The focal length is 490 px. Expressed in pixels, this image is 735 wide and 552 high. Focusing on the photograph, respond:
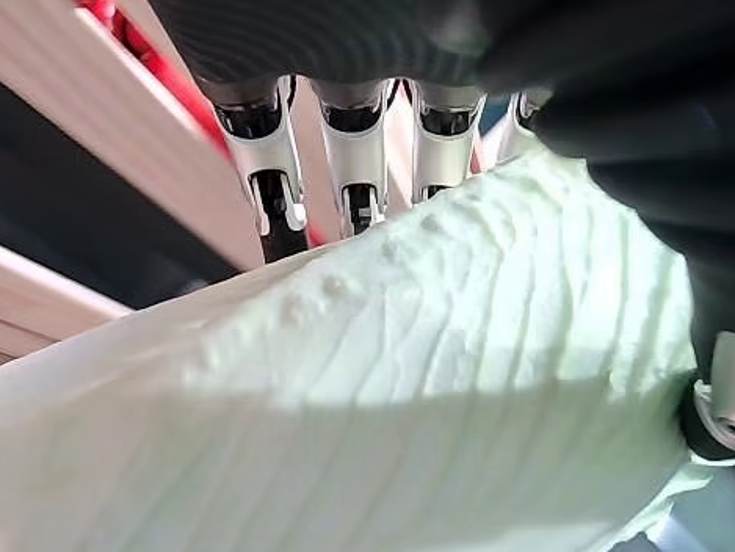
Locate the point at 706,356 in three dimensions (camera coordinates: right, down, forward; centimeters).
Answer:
(5.9, 1.4, 8.2)

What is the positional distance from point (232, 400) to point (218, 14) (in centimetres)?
6.2

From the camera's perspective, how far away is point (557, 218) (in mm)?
115

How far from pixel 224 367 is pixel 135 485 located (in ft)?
0.080

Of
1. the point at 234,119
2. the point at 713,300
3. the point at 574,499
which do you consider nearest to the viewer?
the point at 713,300

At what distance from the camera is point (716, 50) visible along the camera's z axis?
48 mm

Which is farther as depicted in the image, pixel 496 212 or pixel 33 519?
pixel 496 212

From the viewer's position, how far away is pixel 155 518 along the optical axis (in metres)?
0.083

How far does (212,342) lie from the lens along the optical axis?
0.093 m

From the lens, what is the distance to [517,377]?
10.0cm

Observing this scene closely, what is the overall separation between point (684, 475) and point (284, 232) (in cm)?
12.7

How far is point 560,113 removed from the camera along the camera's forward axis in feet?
0.204

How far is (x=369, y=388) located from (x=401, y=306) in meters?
0.018

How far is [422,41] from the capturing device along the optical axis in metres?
0.078

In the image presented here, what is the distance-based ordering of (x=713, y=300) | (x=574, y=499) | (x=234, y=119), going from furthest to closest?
(x=234, y=119), (x=574, y=499), (x=713, y=300)

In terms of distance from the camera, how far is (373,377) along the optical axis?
0.311 feet

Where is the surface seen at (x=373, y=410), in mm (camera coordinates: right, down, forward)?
(1, 26, 93)

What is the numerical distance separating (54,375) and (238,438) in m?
0.035

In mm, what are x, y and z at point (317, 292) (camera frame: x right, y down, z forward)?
(-10, 4, 99)

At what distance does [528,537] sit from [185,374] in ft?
0.251

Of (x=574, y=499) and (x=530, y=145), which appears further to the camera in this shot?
(x=530, y=145)

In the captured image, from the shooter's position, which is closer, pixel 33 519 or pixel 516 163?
pixel 33 519

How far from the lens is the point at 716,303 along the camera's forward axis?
0.238 feet
